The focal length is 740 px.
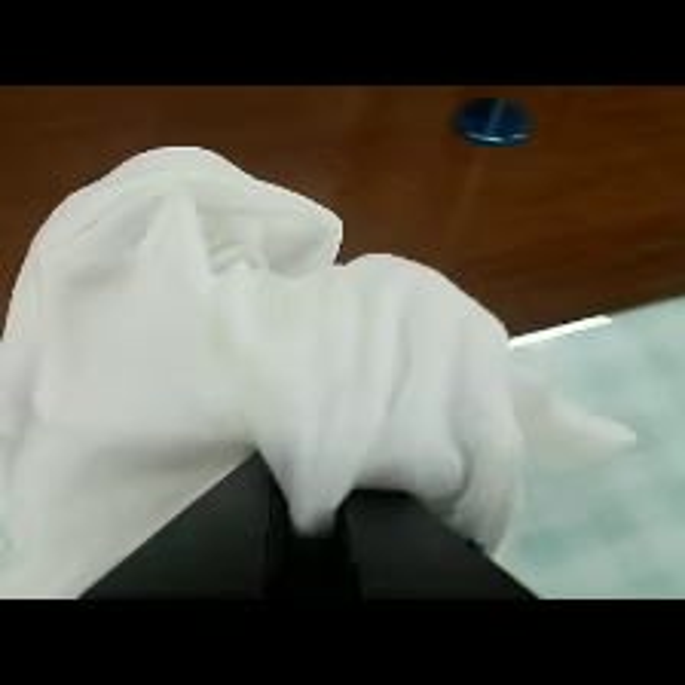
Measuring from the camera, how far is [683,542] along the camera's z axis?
0.68 metres

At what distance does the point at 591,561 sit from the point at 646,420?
0.17 m

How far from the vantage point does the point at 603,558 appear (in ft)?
2.18

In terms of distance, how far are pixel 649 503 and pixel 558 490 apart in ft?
0.28

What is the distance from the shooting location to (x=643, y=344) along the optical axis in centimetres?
81.3

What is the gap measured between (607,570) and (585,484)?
0.273ft

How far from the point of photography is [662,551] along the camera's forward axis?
67.1cm

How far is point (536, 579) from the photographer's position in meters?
0.65

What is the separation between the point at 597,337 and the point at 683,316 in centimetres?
11.2

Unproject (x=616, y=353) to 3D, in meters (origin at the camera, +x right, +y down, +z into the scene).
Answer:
(0.325, -0.001, 0.803)

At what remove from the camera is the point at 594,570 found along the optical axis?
0.66 meters

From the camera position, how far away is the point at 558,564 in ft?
2.16

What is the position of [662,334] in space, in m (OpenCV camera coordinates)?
(0.384, -0.022, 0.822)

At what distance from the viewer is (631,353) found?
0.80 m

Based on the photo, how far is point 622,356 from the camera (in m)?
0.80

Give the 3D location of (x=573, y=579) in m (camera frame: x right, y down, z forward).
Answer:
(0.225, 0.200, 0.651)
